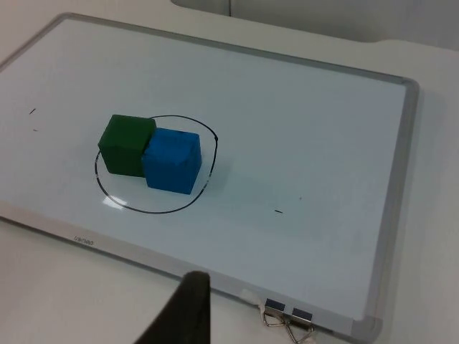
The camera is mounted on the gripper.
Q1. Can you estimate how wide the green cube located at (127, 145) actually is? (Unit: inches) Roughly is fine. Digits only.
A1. 2

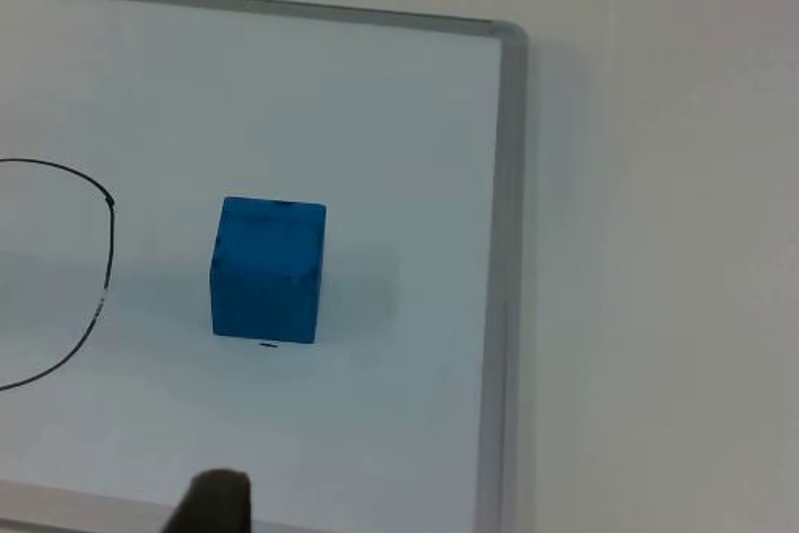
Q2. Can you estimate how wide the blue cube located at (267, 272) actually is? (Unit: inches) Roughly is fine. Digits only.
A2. 2

